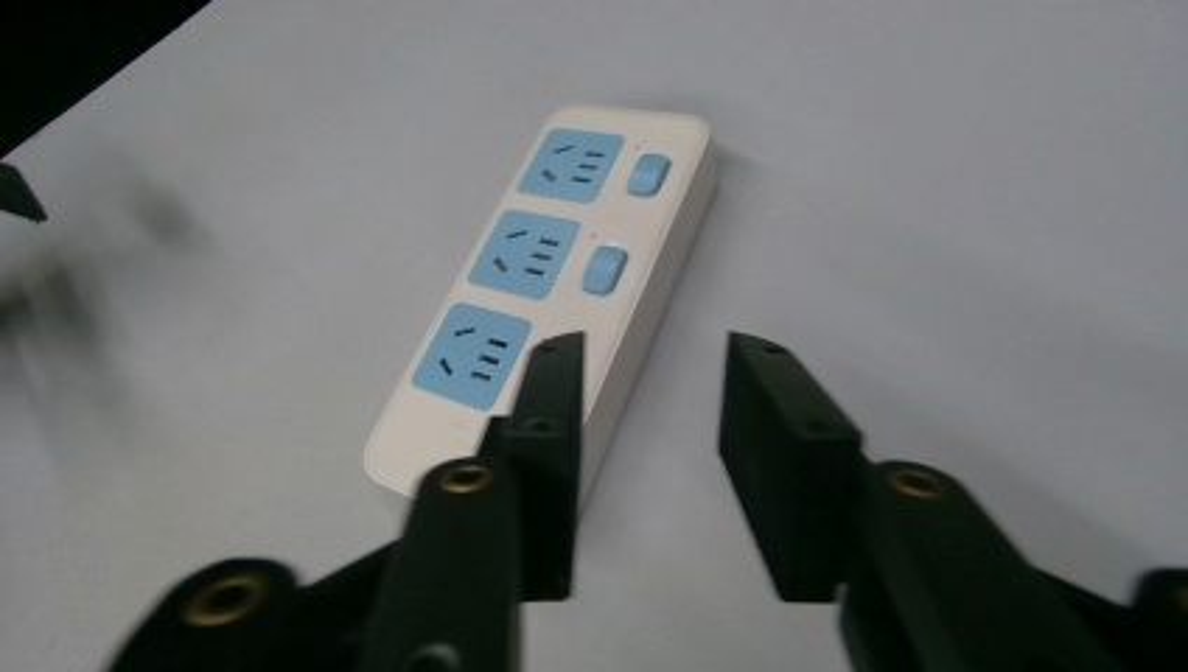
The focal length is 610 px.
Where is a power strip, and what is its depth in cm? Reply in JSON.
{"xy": [575, 261], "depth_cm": 21.2}
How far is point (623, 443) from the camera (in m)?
0.208
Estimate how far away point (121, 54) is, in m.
0.483
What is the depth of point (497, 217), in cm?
23.3
